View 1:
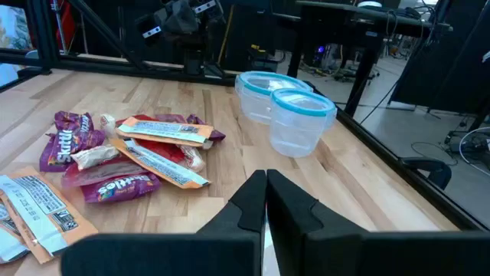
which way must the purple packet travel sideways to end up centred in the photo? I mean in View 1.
Right
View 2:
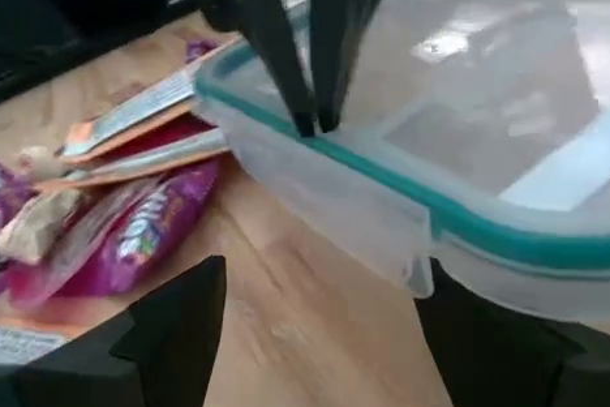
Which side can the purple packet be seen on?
Left
